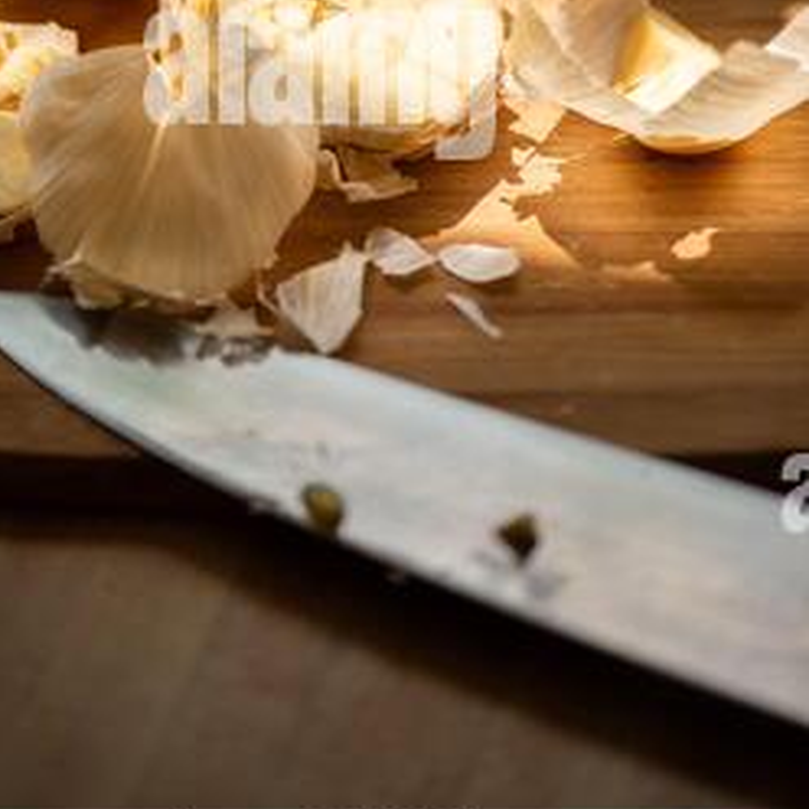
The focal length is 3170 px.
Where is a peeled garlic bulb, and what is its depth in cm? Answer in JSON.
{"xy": [353, 21], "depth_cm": 53.6}
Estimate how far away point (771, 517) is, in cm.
48.3
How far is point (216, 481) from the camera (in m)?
0.490
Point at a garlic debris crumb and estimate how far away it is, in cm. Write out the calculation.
Position in the image: (324, 298)
Edges: (301, 334), (357, 249)
Size in the image = sqrt((357 - 301)^2 + (334 - 249)^2) = 102 px
Real size ≈ 1.6 cm
Distance = focal length * real size / size in the image = 3170 * 1.6 / 102 = 49.7 cm
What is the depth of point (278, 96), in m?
0.521
